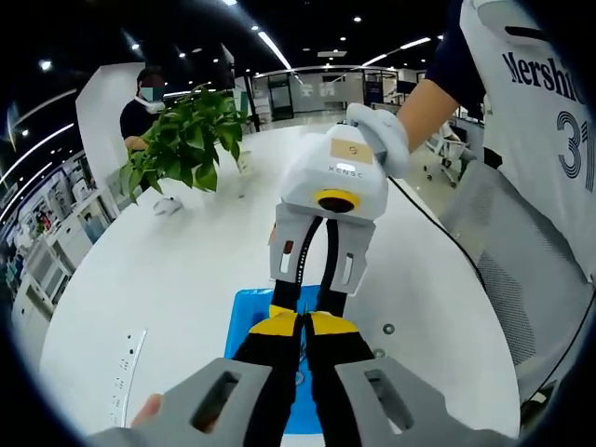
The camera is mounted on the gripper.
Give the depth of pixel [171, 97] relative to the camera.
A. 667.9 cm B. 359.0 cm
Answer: B. 359.0 cm
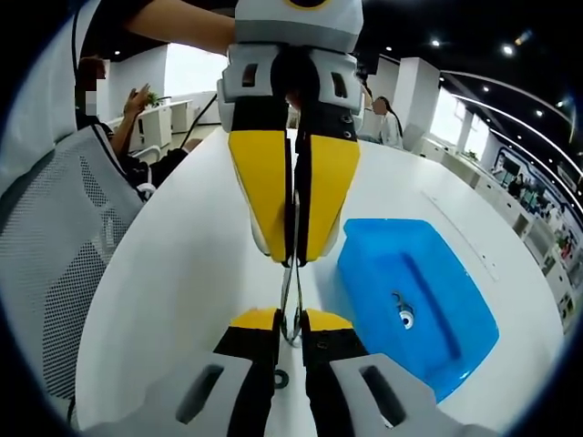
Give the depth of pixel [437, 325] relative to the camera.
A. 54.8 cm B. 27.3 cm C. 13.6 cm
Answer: C. 13.6 cm
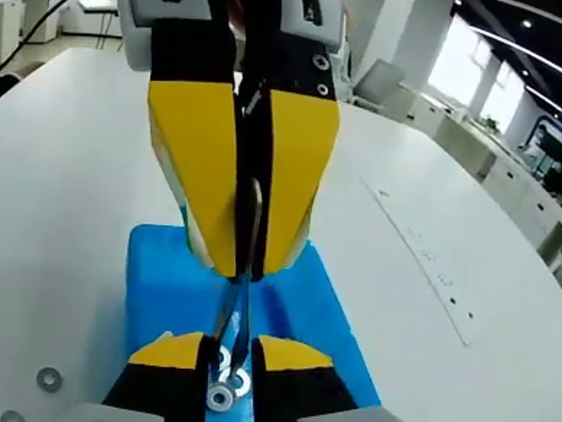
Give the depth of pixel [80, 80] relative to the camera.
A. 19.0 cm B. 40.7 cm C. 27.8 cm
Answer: B. 40.7 cm
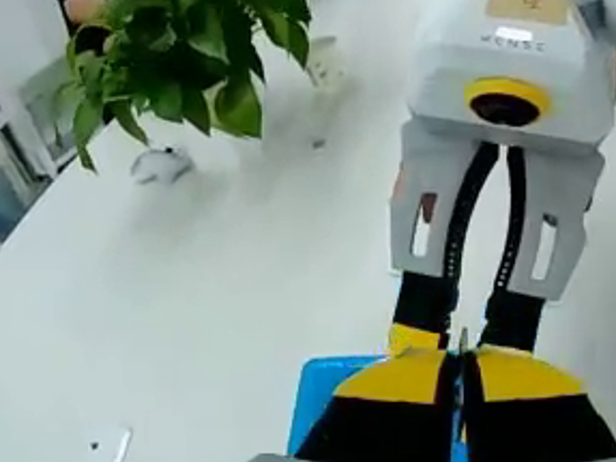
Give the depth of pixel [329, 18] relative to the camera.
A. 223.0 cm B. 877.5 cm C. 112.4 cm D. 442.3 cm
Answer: C. 112.4 cm
